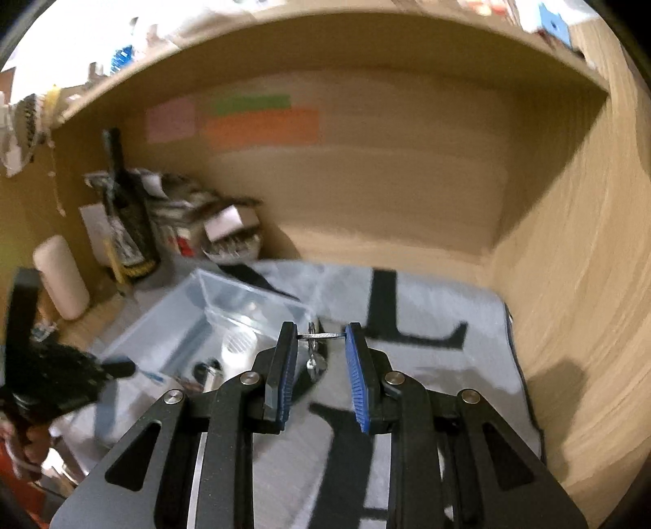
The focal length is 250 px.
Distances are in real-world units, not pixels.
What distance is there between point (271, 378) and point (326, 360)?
0.678ft

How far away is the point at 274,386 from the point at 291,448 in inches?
6.55

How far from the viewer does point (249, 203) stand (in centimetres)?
42.2

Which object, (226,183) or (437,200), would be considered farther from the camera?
(226,183)

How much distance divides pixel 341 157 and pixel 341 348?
28.1 centimetres

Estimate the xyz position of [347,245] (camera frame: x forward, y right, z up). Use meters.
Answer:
(0.444, 0.051, 0.044)

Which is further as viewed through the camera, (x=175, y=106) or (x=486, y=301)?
(x=175, y=106)

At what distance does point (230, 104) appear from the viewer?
0.344m

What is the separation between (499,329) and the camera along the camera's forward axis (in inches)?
10.82

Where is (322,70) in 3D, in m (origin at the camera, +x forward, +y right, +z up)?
(0.289, 0.005, 0.300)

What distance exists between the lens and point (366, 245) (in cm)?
43.7

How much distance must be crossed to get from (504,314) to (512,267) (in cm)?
7.4

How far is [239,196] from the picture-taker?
439 millimetres

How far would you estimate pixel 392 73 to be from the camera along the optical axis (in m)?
0.271

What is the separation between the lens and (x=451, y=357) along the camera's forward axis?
265 mm

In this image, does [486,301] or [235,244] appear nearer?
[486,301]

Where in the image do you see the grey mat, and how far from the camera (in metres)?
(439,322), 0.315 metres

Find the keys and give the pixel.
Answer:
(315, 354)

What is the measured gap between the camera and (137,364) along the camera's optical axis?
241mm
